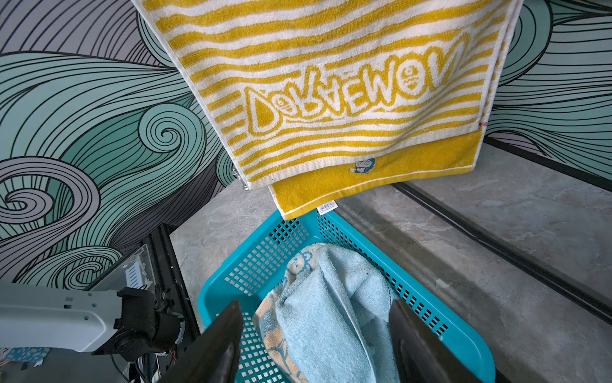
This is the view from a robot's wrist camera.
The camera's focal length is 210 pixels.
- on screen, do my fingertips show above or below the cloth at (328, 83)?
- Below
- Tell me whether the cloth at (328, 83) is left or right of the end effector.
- Right
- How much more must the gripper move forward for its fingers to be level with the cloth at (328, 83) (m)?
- 0.21 m
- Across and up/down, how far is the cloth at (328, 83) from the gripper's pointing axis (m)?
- Right by 0.02 m; up by 0.08 m
